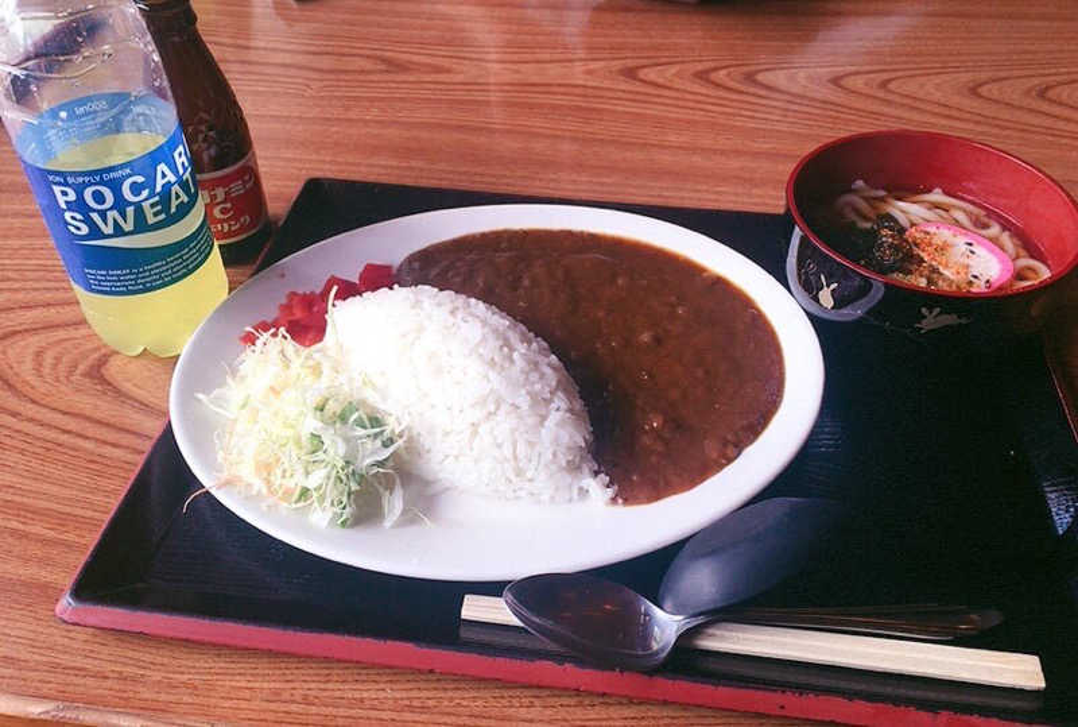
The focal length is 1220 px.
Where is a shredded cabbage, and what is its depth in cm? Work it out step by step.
Pixel: (309, 430)
Opposite edges: (236, 366), (398, 517)
Apparent size = sqrt((398 - 236)**2 + (517 - 366)**2) = 221 px
Physical size ~ 8.8 cm
Depth = focal length * physical size / apparent size = 1220 * 8.8 / 221 = 48.6 cm
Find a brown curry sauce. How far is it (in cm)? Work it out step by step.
Pixel: (629, 345)
Opposite edges: (468, 235), (759, 432)
Apparent size = sqrt((759 - 468)**2 + (432 - 235)**2) = 351 px
Physical size ~ 15.8 cm
Depth = focal length * physical size / apparent size = 1220 * 15.8 / 351 = 54.9 cm
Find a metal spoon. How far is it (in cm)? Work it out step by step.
Pixel: (656, 630)
Opposite edges: (511, 610), (996, 622)
Apparent size = sqrt((996 - 511)**2 + (622 - 610)**2) = 485 px
Physical size ~ 17.2 cm
Depth = focal length * physical size / apparent size = 1220 * 17.2 / 485 = 43.3 cm
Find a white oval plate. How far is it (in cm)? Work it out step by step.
Pixel: (481, 518)
Opposite edges: (169, 405), (815, 416)
Apparent size = sqrt((815 - 169)**2 + (416 - 405)**2) = 646 px
Physical size ~ 25.4 cm
Depth = focal length * physical size / apparent size = 1220 * 25.4 / 646 = 48.0 cm
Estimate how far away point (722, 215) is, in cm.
62.6
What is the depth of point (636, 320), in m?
0.555
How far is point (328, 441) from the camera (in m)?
0.473
